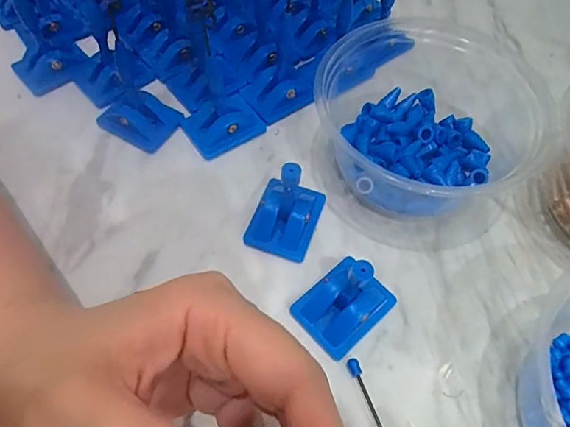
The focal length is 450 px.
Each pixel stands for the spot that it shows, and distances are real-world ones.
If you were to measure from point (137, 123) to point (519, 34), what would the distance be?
0.289 m

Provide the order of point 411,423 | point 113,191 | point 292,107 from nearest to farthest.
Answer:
point 411,423, point 113,191, point 292,107

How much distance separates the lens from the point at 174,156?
0.269 m

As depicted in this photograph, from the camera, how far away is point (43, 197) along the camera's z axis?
25.6cm

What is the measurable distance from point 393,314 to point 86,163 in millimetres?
194

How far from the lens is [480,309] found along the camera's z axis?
0.752ft

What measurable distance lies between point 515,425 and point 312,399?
129 mm

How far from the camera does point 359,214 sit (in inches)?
10.10

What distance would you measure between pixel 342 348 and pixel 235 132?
0.140 meters

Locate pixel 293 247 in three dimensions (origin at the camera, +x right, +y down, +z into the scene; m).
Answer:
(0.004, 0.018, 0.238)

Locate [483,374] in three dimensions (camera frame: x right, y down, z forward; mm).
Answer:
(94, 76, 213)

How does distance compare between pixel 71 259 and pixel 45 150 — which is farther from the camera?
pixel 45 150

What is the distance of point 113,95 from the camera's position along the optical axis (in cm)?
28.6

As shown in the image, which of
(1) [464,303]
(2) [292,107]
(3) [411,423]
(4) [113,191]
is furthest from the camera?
(2) [292,107]

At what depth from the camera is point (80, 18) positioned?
0.329 m

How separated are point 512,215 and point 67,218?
9.95 inches

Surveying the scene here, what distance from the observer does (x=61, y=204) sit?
0.253 m

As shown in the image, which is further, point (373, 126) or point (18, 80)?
point (18, 80)

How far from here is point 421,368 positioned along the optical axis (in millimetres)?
214

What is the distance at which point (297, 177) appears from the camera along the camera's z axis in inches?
8.49

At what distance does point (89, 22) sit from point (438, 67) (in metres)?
0.253

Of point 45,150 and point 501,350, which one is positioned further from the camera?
point 45,150

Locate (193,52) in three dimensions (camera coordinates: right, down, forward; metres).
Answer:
(-0.060, -0.106, 0.295)
